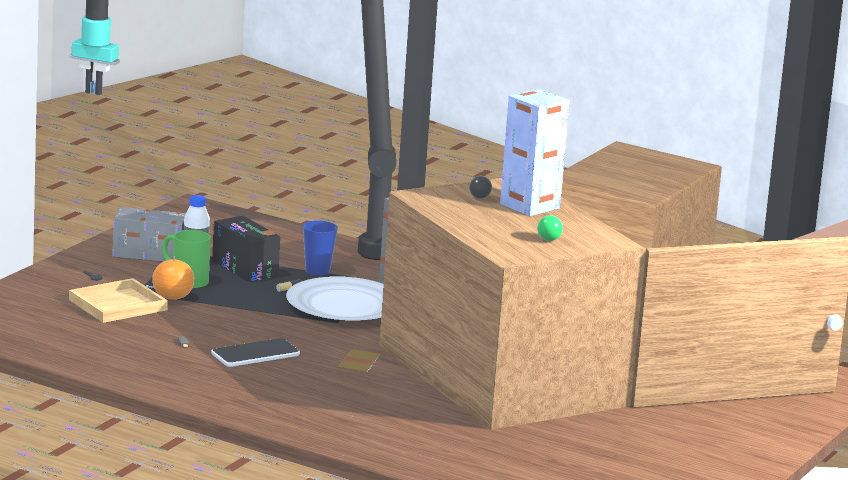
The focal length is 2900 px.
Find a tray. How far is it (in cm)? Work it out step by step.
Position in the image: (118, 300)
Endpoints: (80, 307), (156, 293)
Span in the image = sqrt((156 - 80)**2 + (307 - 293)**2) = 77 px
True span ~ 14.5 cm
Distance = focal length * true span / span in the image = 2900 * 14.5 / 77 = 546.1 cm
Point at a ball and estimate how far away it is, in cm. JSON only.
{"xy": [549, 228], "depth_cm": 479.3}
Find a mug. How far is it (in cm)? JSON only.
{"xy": [191, 253], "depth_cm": 526.0}
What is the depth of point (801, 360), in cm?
498.0
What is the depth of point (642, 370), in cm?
488.2
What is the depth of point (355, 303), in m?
5.256
